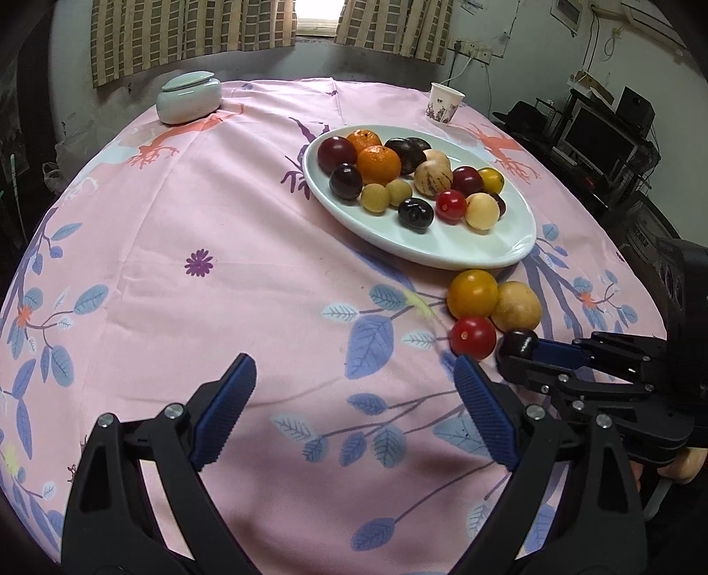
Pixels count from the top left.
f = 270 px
If I'm looking through this camera, how far away is the surface at column 259, row 139?
Answer: 31.4 cm.
Work out how far the surface at column 493, row 171 is from the camera's viewpoint.
Answer: 27.3 cm.
Depth check: is the dark plum at column 519, row 342 in front of the surface at column 395, row 210 from the camera's point of view? (Y/N)
Answer: Y.
Now find how far the surface at column 413, row 483 is from the dark plum at column 519, row 342.
Answer: 11.3 cm.
For this image, determine the depth of the surface at column 523, row 142.
Answer: 99.0 cm.
How far is it from the surface at column 259, row 139 over to the surface at column 465, row 446?
Answer: 39.4 cm.
Give me the direct distance from the surface at column 493, row 171 to the surface at column 395, row 210.
Answer: 14.1 cm.
